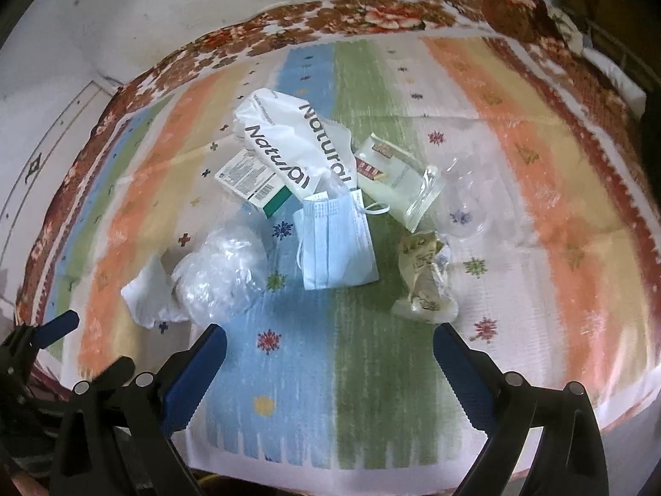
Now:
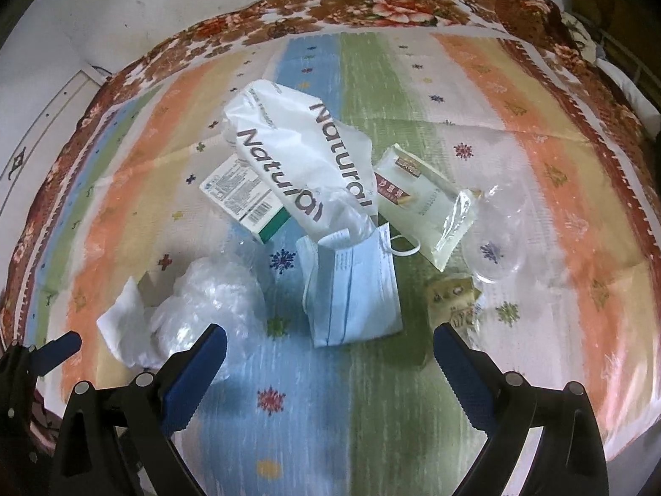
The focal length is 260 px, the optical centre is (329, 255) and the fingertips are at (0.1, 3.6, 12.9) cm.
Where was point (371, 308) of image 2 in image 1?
[350, 258]
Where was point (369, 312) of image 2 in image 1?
[349, 260]
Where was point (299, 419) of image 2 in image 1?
[292, 356]
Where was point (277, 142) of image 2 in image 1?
[276, 134]
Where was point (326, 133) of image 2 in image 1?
[312, 126]
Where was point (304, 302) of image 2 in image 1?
[298, 259]
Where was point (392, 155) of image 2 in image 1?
[370, 143]
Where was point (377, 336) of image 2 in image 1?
[357, 283]
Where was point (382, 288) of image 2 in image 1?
[358, 241]
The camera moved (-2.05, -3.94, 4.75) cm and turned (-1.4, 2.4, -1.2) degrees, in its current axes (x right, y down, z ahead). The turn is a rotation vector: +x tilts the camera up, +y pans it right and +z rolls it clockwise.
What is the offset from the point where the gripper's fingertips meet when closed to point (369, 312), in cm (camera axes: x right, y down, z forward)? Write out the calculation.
In image 1: (349, 260)
Lens distortion: small
With the camera's turn undone = (349, 260) rotated by (1.4, -2.4, 1.2) degrees = (338, 254)
Shift in y = 254 - 312 = -58 px
Pixels from centre = 254 - 255 = -1 px
Depth = (focal length * move down - pixels from centre * move ahead) / shift = (260 * (-3.94) - (-1) * 4.75) / (-58) = (-1024.4 - (-4.75)) / (-58) = -1019.65 / (-58) = 17.6 cm
Right of the camera: about 2.8 cm
Down from the camera: about 4.0 cm
From the fingertips = (right, down, depth) - fingertips = (2.8, 4.0, 17.6) - (0.1, 3.6, 12.9) = (2.7, 0.4, 4.7) cm
If I closed now, would that point be between the fingertips? no
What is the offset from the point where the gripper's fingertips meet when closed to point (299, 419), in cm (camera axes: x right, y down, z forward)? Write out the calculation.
In image 1: (292, 356)
Lens distortion: too large to triangulate
Estimated depth: about 16.3 cm
Right of the camera: about -2.2 cm
Down from the camera: about 12.1 cm
From the fingertips = (right, down, depth) - fingertips = (-2.2, 12.1, 16.3) - (0.1, 3.6, 12.9) = (-2.3, 8.5, 3.4) cm
If I closed now, would that point be between the fingertips? no
